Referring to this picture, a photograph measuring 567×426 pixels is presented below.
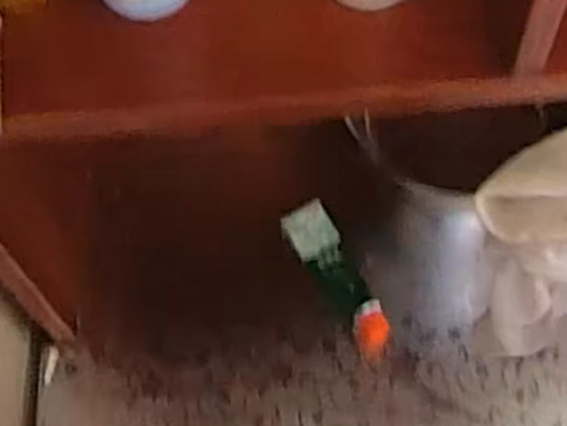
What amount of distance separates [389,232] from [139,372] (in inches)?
10.87

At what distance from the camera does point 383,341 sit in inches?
29.40

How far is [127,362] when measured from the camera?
29.66 inches

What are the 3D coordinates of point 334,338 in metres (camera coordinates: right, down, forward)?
(0.050, 0.121, 0.756)

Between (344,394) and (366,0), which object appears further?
(344,394)

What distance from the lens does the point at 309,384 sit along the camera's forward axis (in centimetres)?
74.1

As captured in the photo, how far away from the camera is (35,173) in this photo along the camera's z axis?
73.5 centimetres

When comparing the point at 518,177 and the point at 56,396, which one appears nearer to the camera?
the point at 518,177

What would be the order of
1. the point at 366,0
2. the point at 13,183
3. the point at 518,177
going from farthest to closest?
the point at 13,183 → the point at 366,0 → the point at 518,177

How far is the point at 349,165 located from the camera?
784mm

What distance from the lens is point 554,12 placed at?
1.427 feet

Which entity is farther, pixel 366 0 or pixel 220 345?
pixel 220 345

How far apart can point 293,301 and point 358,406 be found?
0.409 feet

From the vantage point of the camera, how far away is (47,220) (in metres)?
0.745

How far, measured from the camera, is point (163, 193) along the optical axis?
86.7 cm

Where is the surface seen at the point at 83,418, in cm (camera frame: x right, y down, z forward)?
(-18.2, 18.7, 72.9)

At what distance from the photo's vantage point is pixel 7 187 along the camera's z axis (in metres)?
0.714

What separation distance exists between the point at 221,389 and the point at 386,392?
0.155 meters

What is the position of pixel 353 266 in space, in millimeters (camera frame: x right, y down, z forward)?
(71, 55, 792)

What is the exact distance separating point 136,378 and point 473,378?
0.317 metres

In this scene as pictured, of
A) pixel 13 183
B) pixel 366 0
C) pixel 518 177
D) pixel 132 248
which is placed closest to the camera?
pixel 518 177

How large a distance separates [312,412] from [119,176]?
12.66 inches

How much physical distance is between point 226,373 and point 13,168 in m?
0.271
